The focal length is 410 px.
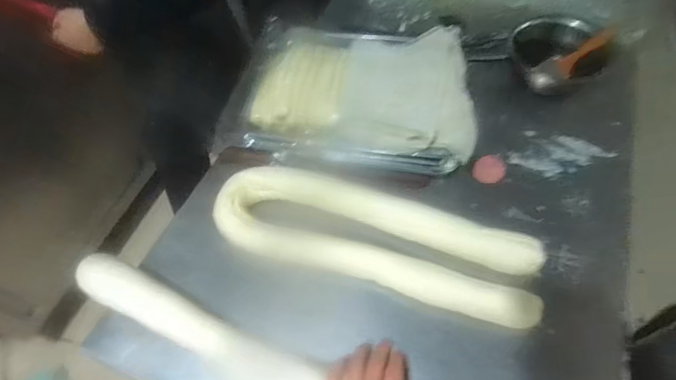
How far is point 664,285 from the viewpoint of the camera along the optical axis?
5.310 feet

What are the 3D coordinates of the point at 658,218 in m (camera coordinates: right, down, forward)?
(1.341, 0.117, 1.719)

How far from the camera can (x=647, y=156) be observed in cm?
183.4

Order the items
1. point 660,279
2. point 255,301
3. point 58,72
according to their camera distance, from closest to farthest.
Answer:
1. point 255,301
2. point 58,72
3. point 660,279

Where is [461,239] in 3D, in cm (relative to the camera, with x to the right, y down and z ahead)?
(19.2, 7.7, 63.7)

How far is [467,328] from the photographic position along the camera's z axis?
1.874 ft

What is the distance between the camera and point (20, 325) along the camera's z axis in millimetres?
1285

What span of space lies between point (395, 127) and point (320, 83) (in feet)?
0.499

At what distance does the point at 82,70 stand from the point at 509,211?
1.256m

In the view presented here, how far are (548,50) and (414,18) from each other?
313mm

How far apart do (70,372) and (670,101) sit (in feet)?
8.285

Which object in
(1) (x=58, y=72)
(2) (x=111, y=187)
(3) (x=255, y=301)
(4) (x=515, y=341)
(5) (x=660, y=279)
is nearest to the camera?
(4) (x=515, y=341)

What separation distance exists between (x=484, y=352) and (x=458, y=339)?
0.120 ft

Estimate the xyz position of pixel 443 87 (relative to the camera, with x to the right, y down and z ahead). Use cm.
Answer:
(17.3, -16.8, 67.2)

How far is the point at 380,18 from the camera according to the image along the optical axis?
0.959 m

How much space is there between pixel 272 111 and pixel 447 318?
1.401 ft

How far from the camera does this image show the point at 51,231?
1.320 metres

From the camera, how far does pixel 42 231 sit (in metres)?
1.305

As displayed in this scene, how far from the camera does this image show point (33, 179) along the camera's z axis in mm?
1243

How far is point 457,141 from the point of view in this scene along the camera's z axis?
0.639 metres

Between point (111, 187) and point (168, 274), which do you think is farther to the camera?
point (111, 187)

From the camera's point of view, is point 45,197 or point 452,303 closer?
point 452,303
